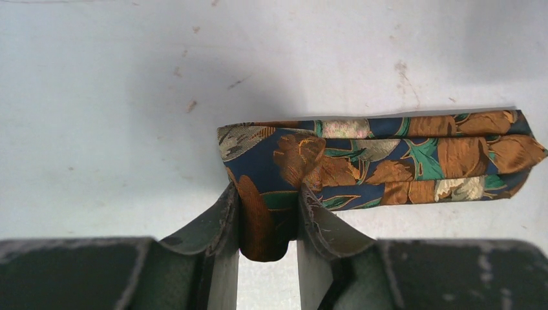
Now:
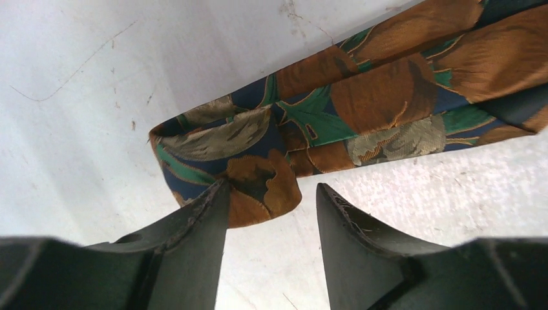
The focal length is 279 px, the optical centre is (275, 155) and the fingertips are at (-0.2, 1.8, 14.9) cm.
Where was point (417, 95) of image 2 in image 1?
[480, 162]
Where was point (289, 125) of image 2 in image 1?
[408, 160]
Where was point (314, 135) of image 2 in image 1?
[421, 172]
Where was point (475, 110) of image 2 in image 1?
[499, 178]
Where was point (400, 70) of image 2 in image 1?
[474, 144]
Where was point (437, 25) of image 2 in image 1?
[491, 125]
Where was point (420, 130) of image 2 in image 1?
[473, 184]
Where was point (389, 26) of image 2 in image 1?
[477, 117]
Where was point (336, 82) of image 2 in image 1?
[442, 138]
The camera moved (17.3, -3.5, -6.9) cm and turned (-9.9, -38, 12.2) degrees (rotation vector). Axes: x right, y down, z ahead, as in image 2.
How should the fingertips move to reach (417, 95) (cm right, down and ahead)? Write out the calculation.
Match in image 1: (480, 162)
Lens distortion: small
With the camera's turn undone = (480, 162) rotated by (9.9, 38, -12.2) degrees = (1294, -113)
Disparity in x = 1294 - 417 = 877 px
Pixels from centre = 1294 - 275 = 1019 px
Depth = (focal length * move right - pixels from centre * move ahead) / disparity = (279 * 17.3 - 1019 * (-6.9)) / 877 = (4826.7 - (-7031.1)) / 877 = 11857.8 / 877 = 13.5 cm
Right of the camera = (x - centre x) * depth / focal length = (417 - 275) * 13.5 / 279 = 6.9 cm
Down from the camera = (y - centre y) * depth / focal length = (95 - 155) * 13.5 / 279 = -2.9 cm
Offset = (right, down, depth) - fingertips = (6.9, -2.9, 13.5) - (-0.2, 1.8, 14.9) = (7.1, -4.7, -1.4) cm
Would closing now pinch that exact spot? no
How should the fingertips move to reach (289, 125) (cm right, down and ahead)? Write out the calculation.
Match in image 1: (408, 160)
Lens distortion: small
With the camera's turn undone = (408, 160) rotated by (9.9, 38, -12.2) degrees = (835, -6)
Disparity in x = 835 - 289 = 546 px
Pixels from centre = 835 - 275 = 560 px
Depth = (focal length * move right - pixels from centre * move ahead) / disparity = (279 * 17.3 - 560 * (-6.9)) / 546 = (4826.7 - (-3864)) / 546 = 8690.7 / 546 = 15.9 cm
Right of the camera = (x - centre x) * depth / focal length = (289 - 275) * 15.9 / 279 = 0.8 cm
Down from the camera = (y - centre y) * depth / focal length = (125 - 155) * 15.9 / 279 = -1.7 cm
Offset = (right, down, depth) - fingertips = (0.8, -1.7, 15.9) - (-0.2, 1.8, 14.9) = (1.0, -3.5, 1.0) cm
Would closing now pinch that exact spot? no
